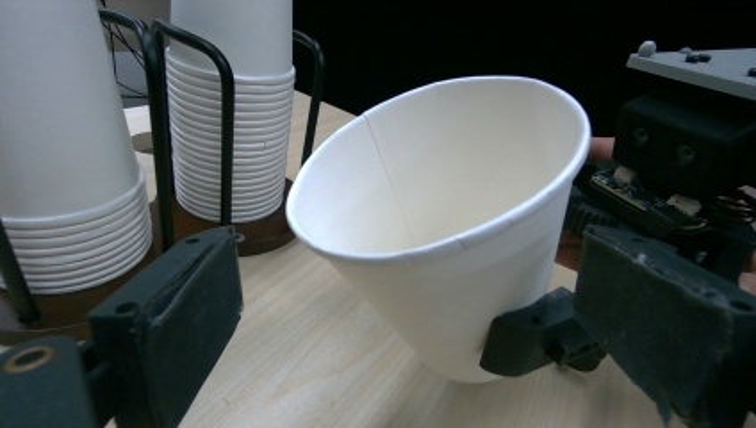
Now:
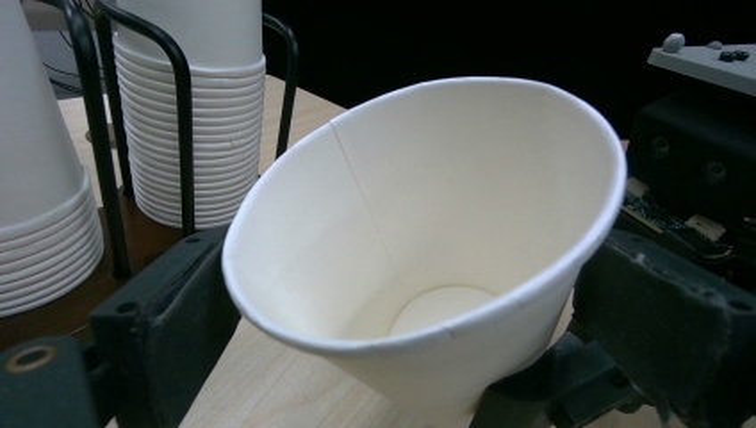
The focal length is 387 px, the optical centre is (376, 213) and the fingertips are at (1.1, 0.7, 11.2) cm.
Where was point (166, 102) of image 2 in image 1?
[211, 107]
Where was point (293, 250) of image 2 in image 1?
[334, 215]
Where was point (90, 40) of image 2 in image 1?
[156, 53]
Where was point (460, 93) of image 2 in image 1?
[467, 89]
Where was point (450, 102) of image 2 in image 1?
[460, 97]
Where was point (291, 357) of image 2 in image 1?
[319, 334]
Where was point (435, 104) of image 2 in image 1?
[448, 99]
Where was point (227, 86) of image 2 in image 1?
[262, 92]
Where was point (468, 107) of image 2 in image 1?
[476, 98]
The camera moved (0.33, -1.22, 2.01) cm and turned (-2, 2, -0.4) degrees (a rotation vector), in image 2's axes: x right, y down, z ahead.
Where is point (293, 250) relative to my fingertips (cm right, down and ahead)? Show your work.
Same point in image 1: (334, 215)
Lens distortion: small
With the camera's turn undone = (334, 215) rotated by (2, -2, 0.4) degrees = (320, 201)
Shift in y = 201 - 250 = -49 px
Pixels from centre = 201 - 213 = -12 px
Depth = (focal length · move down - pixels from centre · move ahead) / shift = (387 · (-1.22) - (-12) · 2.01) / (-49) = (-472.14 - (-24.12)) / (-49) = -448.02 / (-49) = 9.1 cm
Right of the camera = (x - centre x) · depth / focal length = (293 - 376) · 9.1 / 387 = -2.0 cm
Down from the camera = (y - centre y) · depth / focal length = (250 - 213) · 9.1 / 387 = 0.9 cm
Offset = (right, down, depth) - fingertips = (-2.0, 0.9, 9.1) - (1.1, 0.7, 11.2) = (-3.1, 0.2, -2.1) cm
Would closing now pinch that exact spot? maybe
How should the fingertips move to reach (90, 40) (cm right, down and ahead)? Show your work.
Same point in image 1: (156, 53)
Lens distortion: small
With the camera's turn undone = (156, 53) rotated by (2, -2, 0.4) degrees = (135, 32)
Shift in x = 135 - 90 = 45 px
Pixels from centre = 135 - 376 = -241 px
Depth = (focal length · move right - pixels from centre · move ahead) / shift = (387 · 0.33 - (-241) · 2.01) / 45 = (127.71 - (-484.41)) / 45 = 612.12 / 45 = 13.6 cm
Right of the camera ≈ -10.2 cm
Down from the camera ≈ -6.2 cm
Offset = (right, down, depth) - fingertips = (-10.2, -6.2, 13.6) - (1.1, 0.7, 11.2) = (-11.3, -6.9, 2.4) cm
Would closing now pinch that exact spot? no
